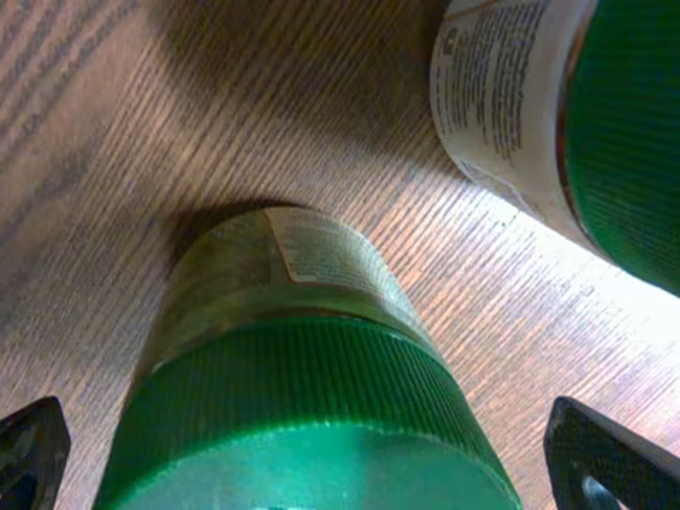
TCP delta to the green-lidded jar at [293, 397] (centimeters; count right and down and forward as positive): -0.2, -3.2, -2.8
